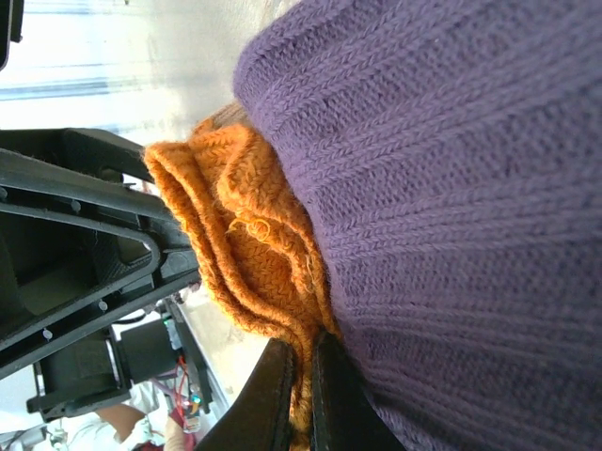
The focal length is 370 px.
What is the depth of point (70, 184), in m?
0.081
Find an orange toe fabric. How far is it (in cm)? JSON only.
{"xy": [235, 216], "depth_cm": 8.0}
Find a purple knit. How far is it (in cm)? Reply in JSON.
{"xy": [442, 188], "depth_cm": 5.7}
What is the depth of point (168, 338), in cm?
43.5
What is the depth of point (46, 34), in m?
0.523
